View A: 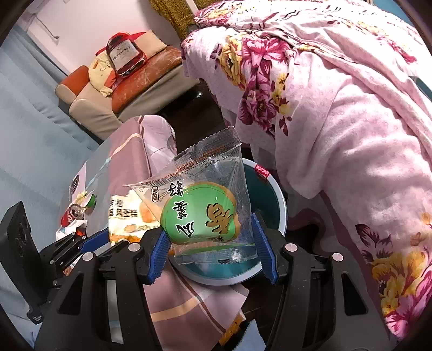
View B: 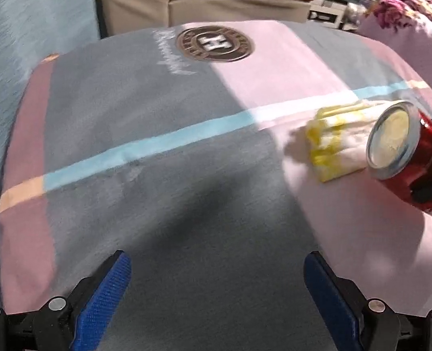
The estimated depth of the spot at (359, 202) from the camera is 0.157 m.
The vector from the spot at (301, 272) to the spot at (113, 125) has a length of 0.162 m.
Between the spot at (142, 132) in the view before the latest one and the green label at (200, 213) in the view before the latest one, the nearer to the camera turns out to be the green label at (200, 213) in the view before the latest one.
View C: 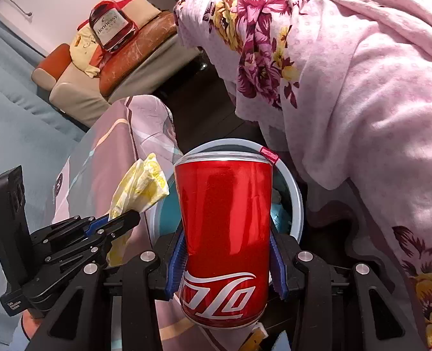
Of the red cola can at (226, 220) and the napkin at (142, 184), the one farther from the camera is the napkin.
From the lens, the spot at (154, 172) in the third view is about 0.189 m away.
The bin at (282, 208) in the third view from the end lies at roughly 0.235 m from the camera.
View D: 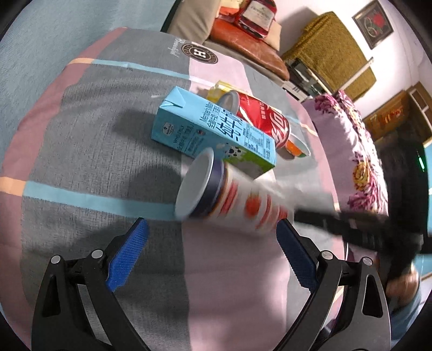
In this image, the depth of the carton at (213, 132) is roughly 0.137 m.
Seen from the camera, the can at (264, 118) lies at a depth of 0.188 m.
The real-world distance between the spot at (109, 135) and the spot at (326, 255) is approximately 0.194 m.
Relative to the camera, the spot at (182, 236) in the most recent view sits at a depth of 0.137 m.
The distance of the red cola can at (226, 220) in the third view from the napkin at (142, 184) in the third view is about 0.125 m.
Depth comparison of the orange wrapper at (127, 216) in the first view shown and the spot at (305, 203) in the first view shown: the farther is the spot at (305, 203) in the first view shown.
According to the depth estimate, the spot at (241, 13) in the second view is 0.833 m from the camera.
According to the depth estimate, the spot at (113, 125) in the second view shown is 0.171 m from the camera.
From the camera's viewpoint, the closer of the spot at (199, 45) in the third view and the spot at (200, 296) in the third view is the spot at (200, 296) in the third view.
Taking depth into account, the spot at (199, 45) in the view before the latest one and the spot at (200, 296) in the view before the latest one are 0.640 m apart.
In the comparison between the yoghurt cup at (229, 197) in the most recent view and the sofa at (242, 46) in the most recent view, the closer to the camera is the yoghurt cup.
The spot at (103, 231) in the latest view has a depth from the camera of 0.107 m.
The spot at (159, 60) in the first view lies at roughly 0.947 m from the camera.
